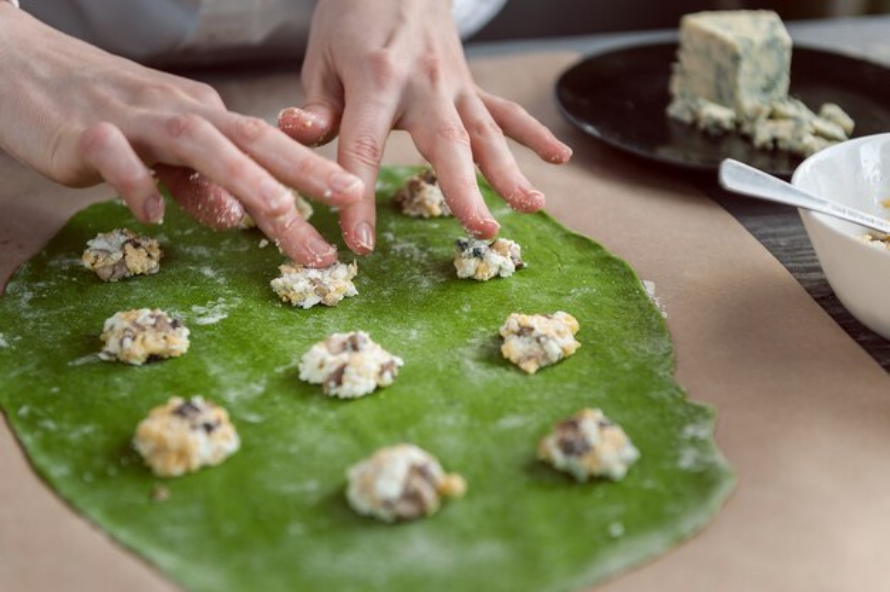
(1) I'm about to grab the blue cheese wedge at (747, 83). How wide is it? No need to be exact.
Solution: My estimate is 0.07 m.
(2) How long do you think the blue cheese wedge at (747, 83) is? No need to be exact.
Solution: I'd say 0.10 m.
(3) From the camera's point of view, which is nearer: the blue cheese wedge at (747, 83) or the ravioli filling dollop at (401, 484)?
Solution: The ravioli filling dollop.
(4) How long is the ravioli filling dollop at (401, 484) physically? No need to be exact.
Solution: Looks like 0.04 m.
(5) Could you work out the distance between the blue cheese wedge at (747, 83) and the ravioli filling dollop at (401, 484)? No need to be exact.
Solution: It's about 0.38 m.
